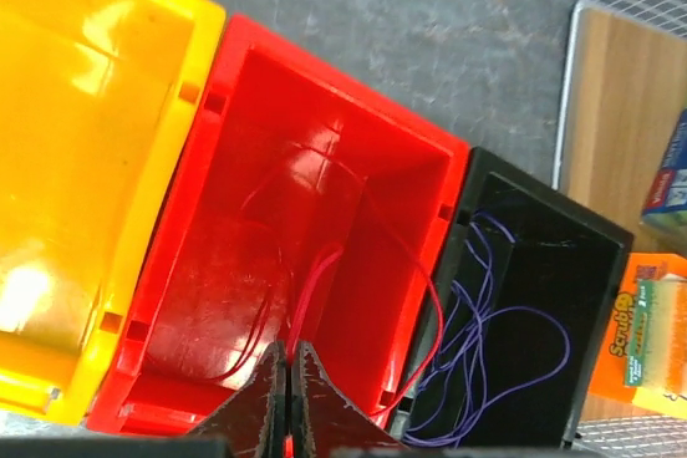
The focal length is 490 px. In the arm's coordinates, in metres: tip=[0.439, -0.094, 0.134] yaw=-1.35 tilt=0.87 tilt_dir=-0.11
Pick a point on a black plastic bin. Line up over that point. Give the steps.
Black plastic bin: at (560, 269)
Where the gripper would land: (208, 317)
Gap right in the picture ≈ 0.202 m
Gap up in the picture ≈ 0.023 m
Picture right, in the arm's axes = (cos(yaw), sin(yaw)) = (cos(-1.35), sin(-1.35)) = (0.219, -0.976)
Picture up, in the arm's axes = (-sin(yaw), cos(yaw)) = (0.976, 0.219)
Move = gap right × picture right + gap up × picture up = 0.202 × (0.219, -0.976) + 0.023 × (0.976, 0.219) = (0.067, -0.192) m
Goal = tip + move = (0.439, -0.094) + (0.067, -0.192) = (0.506, -0.286) m
Length of the move = √(0.067² + (-0.192)²) = 0.203 m
Lined up before the move (within 0.02 m)? 0.203 ≥ 0.02, so no
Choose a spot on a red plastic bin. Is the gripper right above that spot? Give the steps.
Red plastic bin: at (301, 167)
Where the gripper would land: (208, 317)
Gap right in the picture ≈ 0.052 m
Gap up in the picture ≈ 0.082 m
Picture right, in the arm's axes = (cos(yaw), sin(yaw)) = (cos(-1.35), sin(-1.35)) = (0.219, -0.976)
Picture up, in the arm's axes = (-sin(yaw), cos(yaw)) = (0.976, 0.219)
Move = gap right × picture right + gap up × picture up = 0.052 × (0.219, -0.976) + 0.082 × (0.976, 0.219) = (0.091, -0.033) m
Goal = tip + move = (0.439, -0.094) + (0.091, -0.033) = (0.530, -0.127) m
Length of the move = √(0.091² + (-0.033)²) = 0.097 m
Lined up (within 0.02 m)? 0.097 ≥ 0.02, so no
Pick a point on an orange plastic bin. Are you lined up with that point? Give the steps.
Orange plastic bin: at (44, 107)
Where the gripper would land: (208, 317)
Gap right in the picture ≈ -0.076 m
Gap up in the picture ≈ 0.102 m
Picture right, in the arm's axes = (cos(yaw), sin(yaw)) = (cos(-1.35), sin(-1.35)) = (0.219, -0.976)
Picture up, in the arm's axes = (-sin(yaw), cos(yaw)) = (0.976, 0.219)
Move = gap right × picture right + gap up × picture up = -0.076 × (0.219, -0.976) + 0.102 × (0.976, 0.219) = (0.083, 0.097) m
Goal = tip + move = (0.439, -0.094) + (0.083, 0.097) = (0.522, 0.003) m
Length of the move = √(0.083² + 0.097²) = 0.128 m
Lined up (within 0.02 m)? 0.128 ≥ 0.02, so no
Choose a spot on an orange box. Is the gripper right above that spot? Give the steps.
Orange box: at (652, 266)
Where the gripper would land: (208, 317)
Gap right in the picture ≈ 0.286 m
Gap up in the picture ≈ 0.024 m
Picture right, in the arm's axes = (cos(yaw), sin(yaw)) = (cos(-1.35), sin(-1.35)) = (0.219, -0.976)
Picture up, in the arm's axes = (-sin(yaw), cos(yaw)) = (0.976, 0.219)
Move = gap right × picture right + gap up × picture up = 0.286 × (0.219, -0.976) + 0.024 × (0.976, 0.219) = (0.086, -0.274) m
Goal = tip + move = (0.439, -0.094) + (0.086, -0.274) = (0.525, -0.368) m
Length of the move = √(0.086² + (-0.274)²) = 0.287 m
Lined up (within 0.02 m)? 0.287 ≥ 0.02, so no
